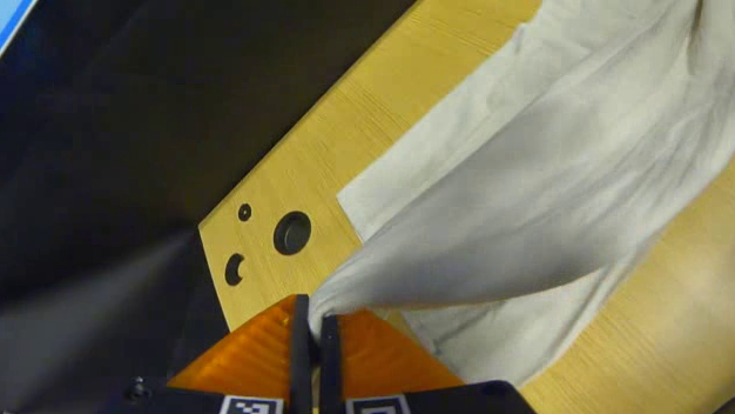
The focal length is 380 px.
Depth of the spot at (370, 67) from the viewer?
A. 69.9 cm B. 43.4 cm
B. 43.4 cm

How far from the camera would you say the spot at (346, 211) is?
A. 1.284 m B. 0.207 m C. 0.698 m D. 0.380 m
D. 0.380 m

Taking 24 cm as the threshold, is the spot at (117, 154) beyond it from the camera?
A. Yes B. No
A. Yes

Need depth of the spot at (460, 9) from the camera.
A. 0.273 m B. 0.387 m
B. 0.387 m

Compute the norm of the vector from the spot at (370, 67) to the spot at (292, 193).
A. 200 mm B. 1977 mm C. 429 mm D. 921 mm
A. 200 mm

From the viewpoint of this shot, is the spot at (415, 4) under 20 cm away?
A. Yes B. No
B. No

